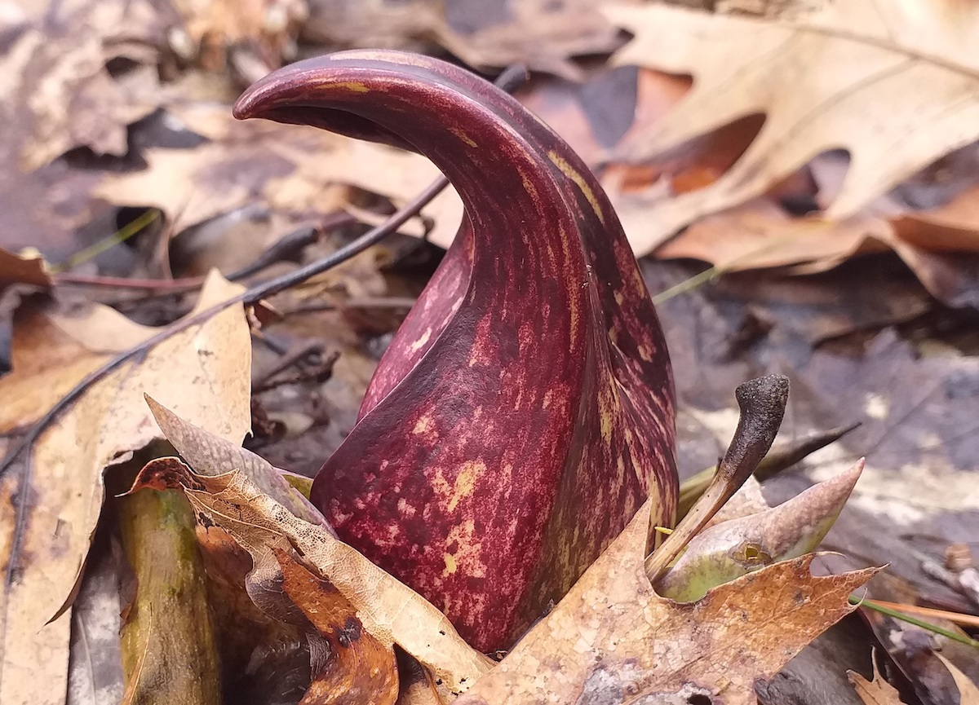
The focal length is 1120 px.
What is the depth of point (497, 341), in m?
0.19
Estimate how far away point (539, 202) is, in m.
0.18
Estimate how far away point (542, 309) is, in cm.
18.7
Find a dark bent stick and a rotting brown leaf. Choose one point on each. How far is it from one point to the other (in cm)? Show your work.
Dark bent stick: at (733, 463), depth: about 20.2 cm
Rotting brown leaf: at (338, 569), depth: about 19.4 cm
Offset across the image: about 7.2 cm
Depth offset = 20.2 - 19.4 = 0.8 cm
Distance = sqrt(offset across the image^2 + depth offset^2) = sqrt(7.2^2 + 0.8^2) = 7.2 cm
